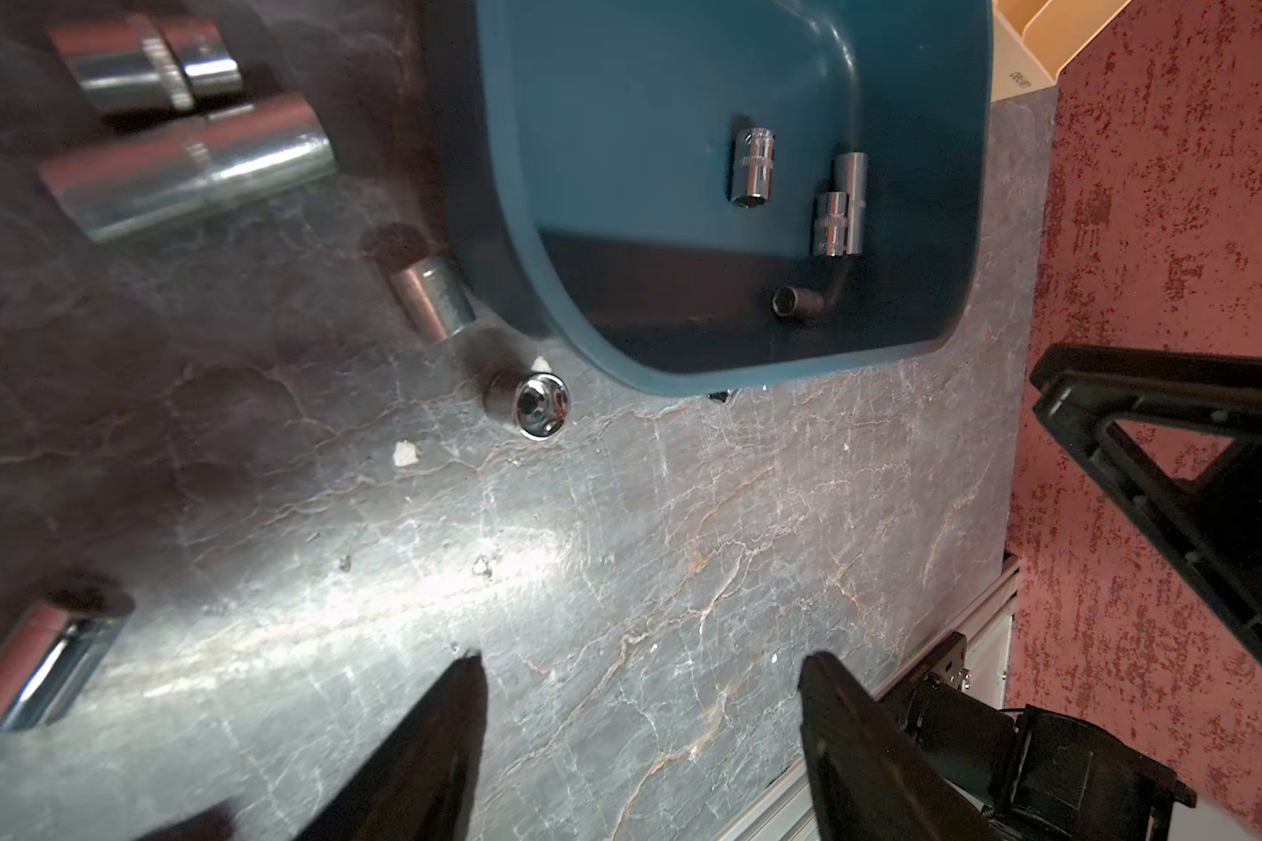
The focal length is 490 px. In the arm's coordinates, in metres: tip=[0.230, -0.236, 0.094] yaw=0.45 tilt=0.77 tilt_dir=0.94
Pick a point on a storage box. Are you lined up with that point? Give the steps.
Storage box: pixel (1044, 4)
Going straight down, the gripper lands at: (473, 538)
Gap right in the image ≈ 0.331 m
Gap up in the image ≈ 0.239 m
Image right, in the arm's axes = (cos(yaw), sin(yaw)) = (cos(0.45), sin(0.45)) = (0.900, 0.435)
Image up, in the arm's axes = (-sin(yaw), cos(yaw)) = (-0.435, 0.900)
Move = gap right · image right + gap up · image up = 0.331 · (0.900, 0.435) + 0.239 · (-0.435, 0.900) = (0.194, 0.359) m
New position = tip + move = (0.230, -0.236) + (0.194, 0.359) = (0.424, 0.123) m
Length of the move = √(0.194² + 0.359²) = 0.408 m
Lined up (within 0.02 m)? 0.408 ≥ 0.02, so no
